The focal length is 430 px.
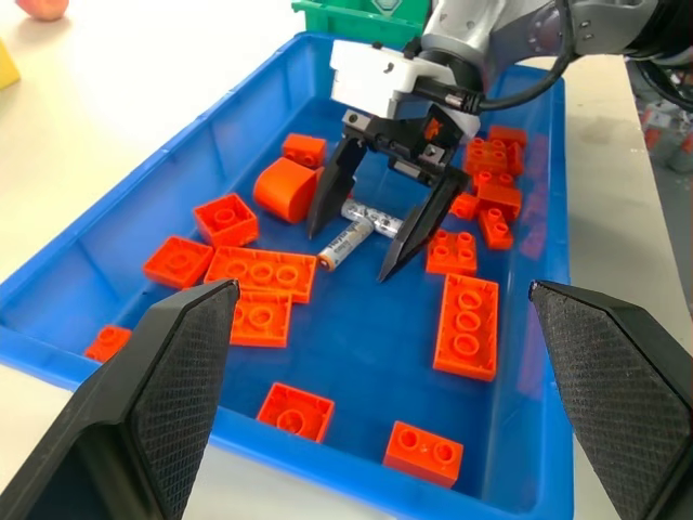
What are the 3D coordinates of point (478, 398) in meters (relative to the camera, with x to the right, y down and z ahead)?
(0.064, 0.067, 0.209)

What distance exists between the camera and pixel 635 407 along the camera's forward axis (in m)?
0.066

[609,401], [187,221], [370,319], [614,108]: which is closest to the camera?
[609,401]

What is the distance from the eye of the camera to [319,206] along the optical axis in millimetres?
274

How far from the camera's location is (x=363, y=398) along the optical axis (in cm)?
20.8

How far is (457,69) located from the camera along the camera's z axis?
248 millimetres

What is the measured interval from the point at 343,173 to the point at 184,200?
102mm

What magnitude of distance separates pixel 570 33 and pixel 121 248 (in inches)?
10.39

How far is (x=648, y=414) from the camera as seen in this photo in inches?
2.48

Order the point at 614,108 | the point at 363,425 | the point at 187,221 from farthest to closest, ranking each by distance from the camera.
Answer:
the point at 614,108 > the point at 187,221 > the point at 363,425

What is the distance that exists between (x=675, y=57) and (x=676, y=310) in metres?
0.148

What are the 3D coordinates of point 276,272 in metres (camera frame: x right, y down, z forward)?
(-0.041, 0.006, 0.245)

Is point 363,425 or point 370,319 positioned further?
point 370,319

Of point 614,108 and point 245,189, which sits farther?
point 614,108

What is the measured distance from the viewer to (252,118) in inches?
12.48

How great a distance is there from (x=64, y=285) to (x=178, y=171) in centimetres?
9.0

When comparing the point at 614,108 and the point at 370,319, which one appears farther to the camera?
the point at 614,108

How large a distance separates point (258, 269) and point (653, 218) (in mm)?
289

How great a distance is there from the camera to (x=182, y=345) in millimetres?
71

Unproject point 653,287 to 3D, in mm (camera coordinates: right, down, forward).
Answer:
(193, 16, 267)

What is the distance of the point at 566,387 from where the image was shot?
0.087 metres

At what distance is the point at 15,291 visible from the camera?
0.175m

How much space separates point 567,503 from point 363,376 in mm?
106
